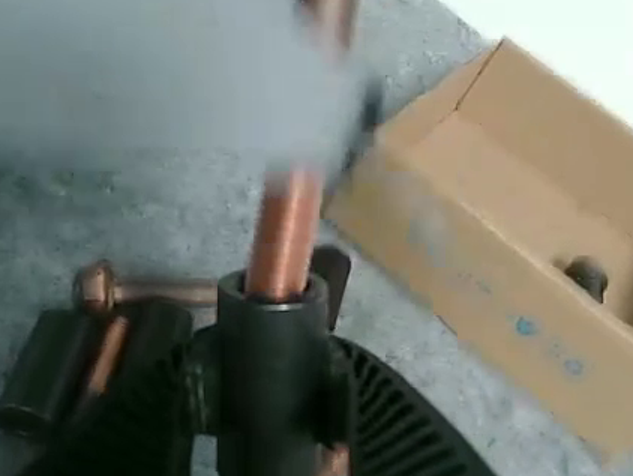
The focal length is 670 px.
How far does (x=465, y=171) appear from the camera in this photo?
0.353 m

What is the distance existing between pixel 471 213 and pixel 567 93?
143mm

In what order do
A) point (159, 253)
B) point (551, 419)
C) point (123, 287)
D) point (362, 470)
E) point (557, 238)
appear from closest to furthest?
point (362, 470)
point (123, 287)
point (159, 253)
point (551, 419)
point (557, 238)

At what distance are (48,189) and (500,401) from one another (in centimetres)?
18.6

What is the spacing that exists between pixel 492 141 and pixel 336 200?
0.471 feet

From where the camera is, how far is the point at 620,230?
1.208ft

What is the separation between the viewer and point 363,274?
278 mm

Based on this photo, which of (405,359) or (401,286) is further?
(401,286)

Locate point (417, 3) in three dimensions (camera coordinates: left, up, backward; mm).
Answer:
(-70, 163, -468)

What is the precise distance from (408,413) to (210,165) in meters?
0.199

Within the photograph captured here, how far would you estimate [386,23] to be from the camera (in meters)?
0.430

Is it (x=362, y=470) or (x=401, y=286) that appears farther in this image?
(x=401, y=286)

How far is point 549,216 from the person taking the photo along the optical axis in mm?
355

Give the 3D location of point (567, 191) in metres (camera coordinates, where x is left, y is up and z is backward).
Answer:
(-0.138, 0.026, -0.374)

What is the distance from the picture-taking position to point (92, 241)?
0.237 meters

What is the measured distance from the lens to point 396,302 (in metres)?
0.275

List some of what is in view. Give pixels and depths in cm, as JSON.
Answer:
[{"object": "black sleeve", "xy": [272, 377], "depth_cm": 10.5}]

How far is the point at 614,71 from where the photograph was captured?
1.411ft
